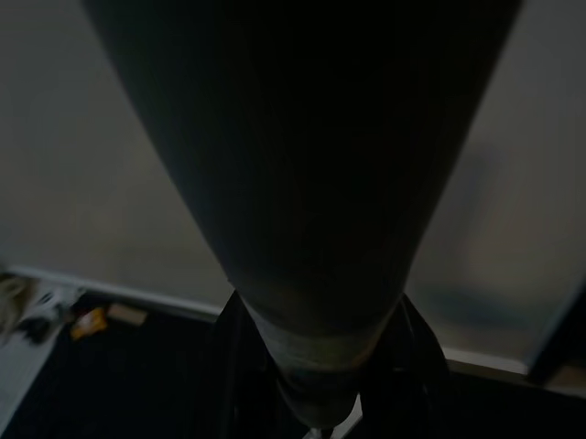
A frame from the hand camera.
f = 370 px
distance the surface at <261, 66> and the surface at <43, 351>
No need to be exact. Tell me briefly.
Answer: Estimated: 105 centimetres.
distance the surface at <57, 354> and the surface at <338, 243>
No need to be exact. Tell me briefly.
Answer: Estimated: 101 centimetres.
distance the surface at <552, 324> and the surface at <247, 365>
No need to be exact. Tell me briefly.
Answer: Estimated: 46 centimetres.
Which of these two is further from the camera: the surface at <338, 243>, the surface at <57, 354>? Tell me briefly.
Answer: The surface at <57, 354>.
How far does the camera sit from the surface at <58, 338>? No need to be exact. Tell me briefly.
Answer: About 86 centimetres.
